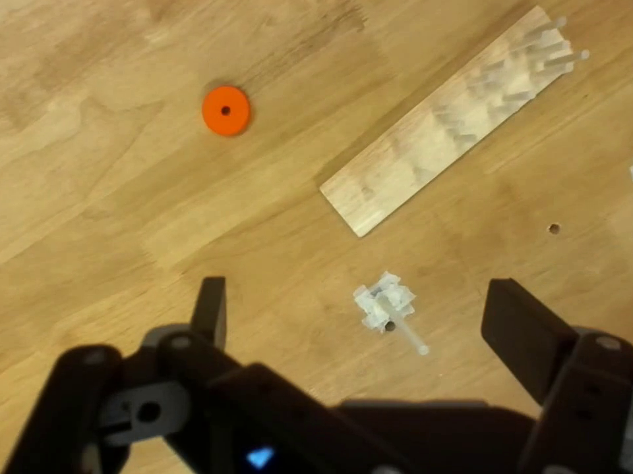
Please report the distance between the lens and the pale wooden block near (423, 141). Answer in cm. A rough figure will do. Somewhere near 38 cm.
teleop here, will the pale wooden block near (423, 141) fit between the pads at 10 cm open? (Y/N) Y
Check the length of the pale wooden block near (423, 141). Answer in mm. 213 mm, roughly.
